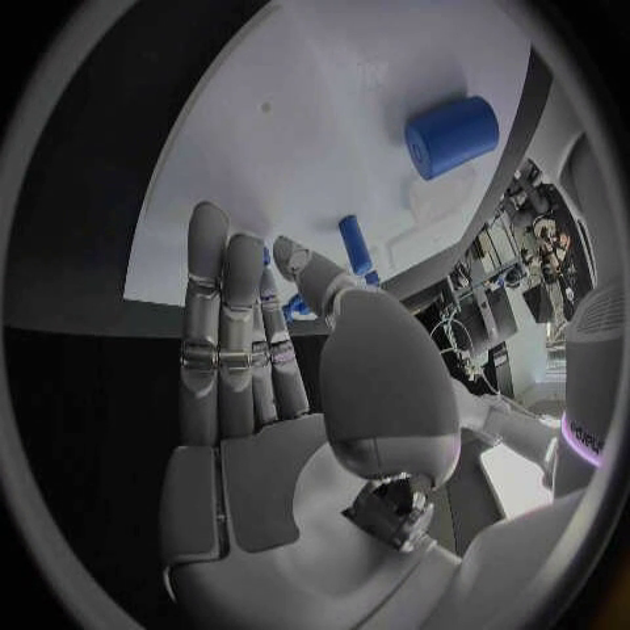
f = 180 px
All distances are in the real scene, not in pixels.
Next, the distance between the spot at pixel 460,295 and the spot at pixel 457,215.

124.0 cm

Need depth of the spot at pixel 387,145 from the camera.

9.0 cm

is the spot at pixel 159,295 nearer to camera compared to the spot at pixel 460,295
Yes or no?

yes

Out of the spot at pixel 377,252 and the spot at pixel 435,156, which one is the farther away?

the spot at pixel 377,252

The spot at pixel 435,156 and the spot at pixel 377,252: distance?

15.9 cm

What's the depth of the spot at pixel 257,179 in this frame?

8.9 cm

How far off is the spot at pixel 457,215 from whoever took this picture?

19.3 cm

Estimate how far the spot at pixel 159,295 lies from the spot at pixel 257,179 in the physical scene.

15.3 cm

